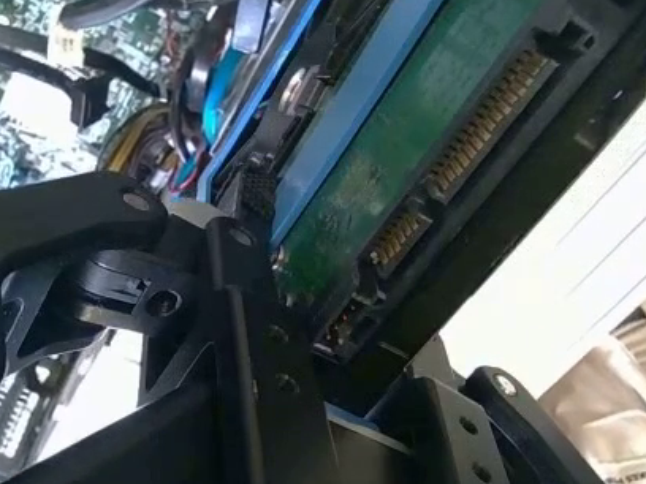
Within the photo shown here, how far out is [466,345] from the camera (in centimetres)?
51.0

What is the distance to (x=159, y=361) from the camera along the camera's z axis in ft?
0.342

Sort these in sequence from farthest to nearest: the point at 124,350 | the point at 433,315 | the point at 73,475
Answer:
1. the point at 124,350
2. the point at 433,315
3. the point at 73,475

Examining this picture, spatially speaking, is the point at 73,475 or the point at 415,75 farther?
the point at 415,75

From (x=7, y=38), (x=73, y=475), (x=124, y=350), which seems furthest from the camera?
(x=124, y=350)

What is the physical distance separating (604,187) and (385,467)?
0.408 meters

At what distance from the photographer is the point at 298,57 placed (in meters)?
0.169

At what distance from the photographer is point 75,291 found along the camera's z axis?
0.096 meters

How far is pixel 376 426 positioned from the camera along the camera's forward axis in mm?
110

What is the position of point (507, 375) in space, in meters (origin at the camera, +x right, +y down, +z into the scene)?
(0.035, 0.026, 0.122)

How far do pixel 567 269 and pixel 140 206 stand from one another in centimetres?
43.4

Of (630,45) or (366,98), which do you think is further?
(366,98)

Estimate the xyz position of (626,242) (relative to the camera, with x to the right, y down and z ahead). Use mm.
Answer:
(220, 1, 473)

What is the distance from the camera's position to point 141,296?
101mm

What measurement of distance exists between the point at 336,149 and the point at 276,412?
6.4 centimetres

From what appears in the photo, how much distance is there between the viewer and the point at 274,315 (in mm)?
93

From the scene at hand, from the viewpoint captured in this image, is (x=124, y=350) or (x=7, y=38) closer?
(x=7, y=38)

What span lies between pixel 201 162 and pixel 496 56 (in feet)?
0.714

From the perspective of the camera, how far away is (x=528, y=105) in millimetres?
90

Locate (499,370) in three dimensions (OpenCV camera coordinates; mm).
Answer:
(34, 25, 122)

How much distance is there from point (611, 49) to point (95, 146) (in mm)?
342

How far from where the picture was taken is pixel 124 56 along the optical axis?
1.155 feet

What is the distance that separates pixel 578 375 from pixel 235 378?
76.5cm
